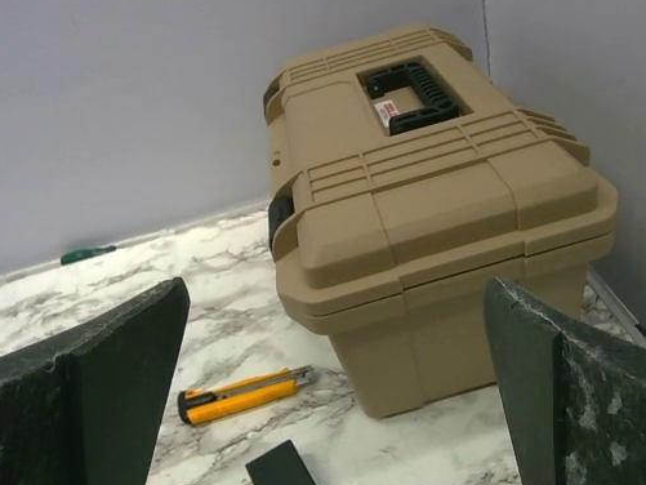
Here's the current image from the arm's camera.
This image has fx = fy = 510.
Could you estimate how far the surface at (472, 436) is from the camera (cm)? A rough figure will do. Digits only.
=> 43
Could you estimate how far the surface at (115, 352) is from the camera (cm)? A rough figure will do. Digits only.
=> 11
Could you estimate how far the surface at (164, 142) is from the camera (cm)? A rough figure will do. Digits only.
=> 76
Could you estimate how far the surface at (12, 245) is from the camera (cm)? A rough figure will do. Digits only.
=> 84
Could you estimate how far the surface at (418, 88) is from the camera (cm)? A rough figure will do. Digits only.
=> 50
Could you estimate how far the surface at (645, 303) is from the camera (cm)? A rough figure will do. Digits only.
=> 49
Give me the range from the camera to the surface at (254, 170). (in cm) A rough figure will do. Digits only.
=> 80
